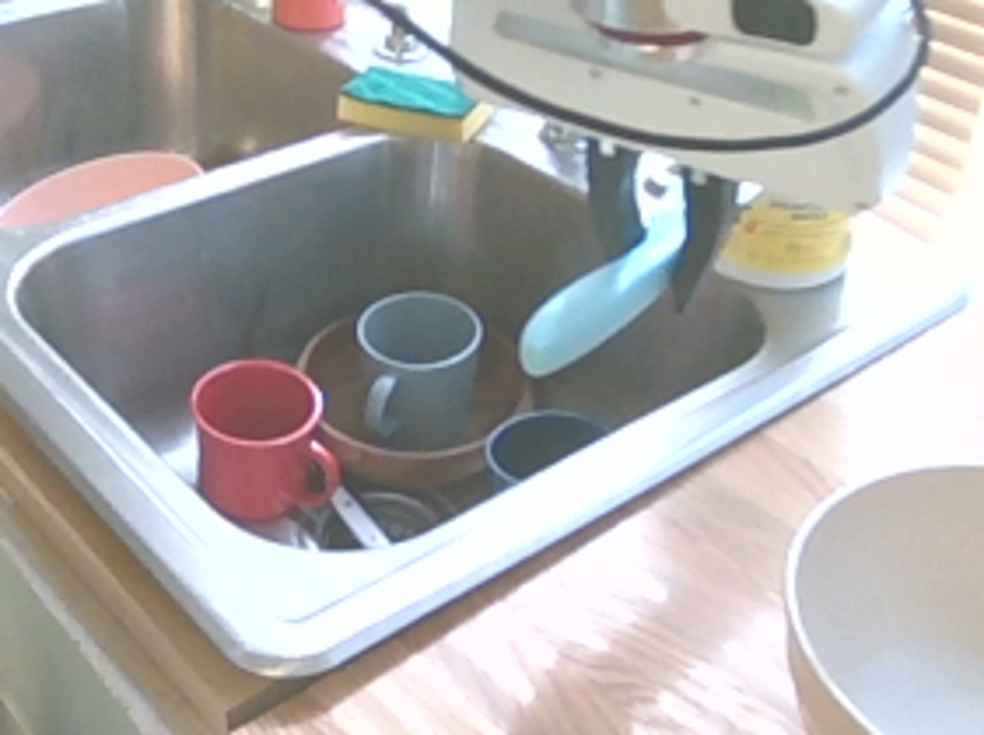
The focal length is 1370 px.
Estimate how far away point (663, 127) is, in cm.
55.9
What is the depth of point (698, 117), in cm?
54.4
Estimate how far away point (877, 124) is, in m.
0.489
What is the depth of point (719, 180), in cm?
56.9
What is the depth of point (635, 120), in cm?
56.6
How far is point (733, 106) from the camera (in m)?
0.530
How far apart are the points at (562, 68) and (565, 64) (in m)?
0.003
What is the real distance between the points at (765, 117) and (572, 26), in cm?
8.8
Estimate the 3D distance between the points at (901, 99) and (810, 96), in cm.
3.2
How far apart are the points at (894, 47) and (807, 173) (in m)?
0.061
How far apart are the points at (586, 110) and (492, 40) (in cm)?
5.1
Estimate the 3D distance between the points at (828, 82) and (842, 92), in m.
0.007
